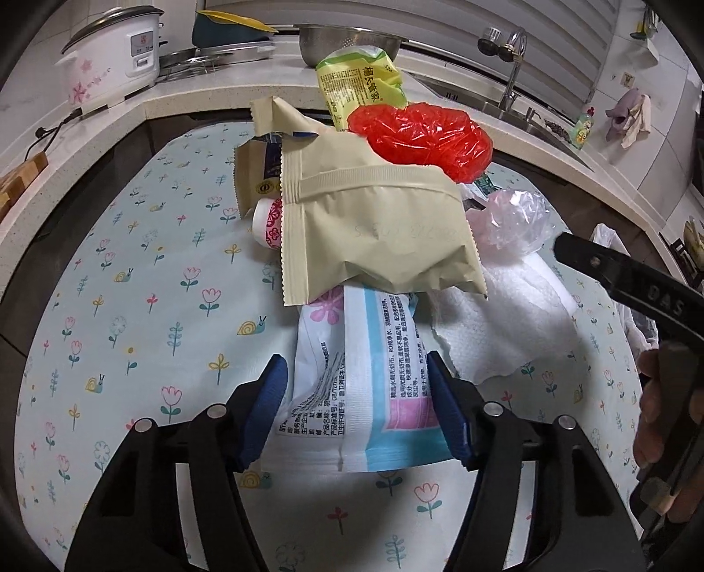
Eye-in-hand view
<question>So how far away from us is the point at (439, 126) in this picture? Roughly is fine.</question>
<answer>5 inches</answer>
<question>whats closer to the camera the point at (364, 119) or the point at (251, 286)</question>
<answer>the point at (364, 119)</answer>
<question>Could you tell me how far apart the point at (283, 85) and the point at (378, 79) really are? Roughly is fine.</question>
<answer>7 inches</answer>
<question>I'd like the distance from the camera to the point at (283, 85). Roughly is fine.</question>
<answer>13 inches</answer>
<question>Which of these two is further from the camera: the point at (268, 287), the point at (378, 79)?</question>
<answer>the point at (378, 79)</answer>
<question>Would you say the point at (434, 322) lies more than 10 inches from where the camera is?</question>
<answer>no</answer>
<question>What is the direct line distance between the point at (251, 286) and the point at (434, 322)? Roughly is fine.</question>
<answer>5 inches</answer>
